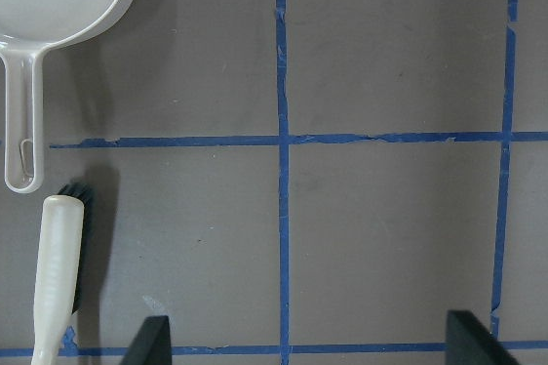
gripper has to go left to reach the brush located at [56, 287]?
yes
Give the along-axis distance from the fingertip plane to the brush located at [56, 287]. Tell me briefly.
Estimated 27.9 centimetres.
